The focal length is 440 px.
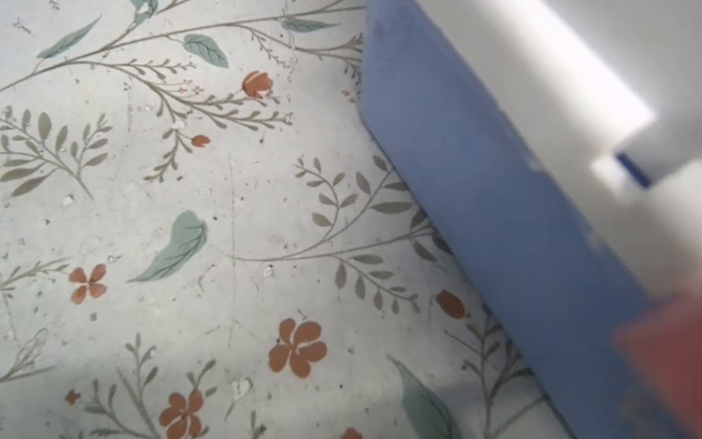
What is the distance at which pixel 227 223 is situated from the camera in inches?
5.60

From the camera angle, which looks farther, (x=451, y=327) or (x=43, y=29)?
(x=43, y=29)

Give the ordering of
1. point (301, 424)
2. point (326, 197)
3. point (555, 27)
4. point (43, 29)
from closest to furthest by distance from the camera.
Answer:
point (555, 27), point (301, 424), point (326, 197), point (43, 29)

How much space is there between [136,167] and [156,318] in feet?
0.171

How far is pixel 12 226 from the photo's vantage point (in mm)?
137

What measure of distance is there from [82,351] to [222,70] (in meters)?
0.104

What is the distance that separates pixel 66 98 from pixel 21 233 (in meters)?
0.052

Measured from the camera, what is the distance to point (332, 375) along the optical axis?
0.411 ft

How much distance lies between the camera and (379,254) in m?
0.142

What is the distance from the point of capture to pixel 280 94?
16.5cm

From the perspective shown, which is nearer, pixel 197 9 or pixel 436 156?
pixel 436 156

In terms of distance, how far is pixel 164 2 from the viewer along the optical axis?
181 millimetres

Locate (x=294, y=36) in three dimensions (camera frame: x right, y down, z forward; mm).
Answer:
(-23, -68, 177)

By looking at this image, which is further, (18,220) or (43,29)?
(43,29)

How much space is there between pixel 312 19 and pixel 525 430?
6.13 inches

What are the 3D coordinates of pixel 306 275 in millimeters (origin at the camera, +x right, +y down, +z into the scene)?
(-14, 17, 137)

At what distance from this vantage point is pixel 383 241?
5.65 inches

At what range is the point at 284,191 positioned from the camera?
14.8 centimetres

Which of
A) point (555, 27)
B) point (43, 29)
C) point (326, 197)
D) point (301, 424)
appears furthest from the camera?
point (43, 29)

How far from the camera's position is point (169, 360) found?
123mm

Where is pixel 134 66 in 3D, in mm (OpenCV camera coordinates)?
(-84, -55, 167)

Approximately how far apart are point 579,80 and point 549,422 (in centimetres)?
9.4
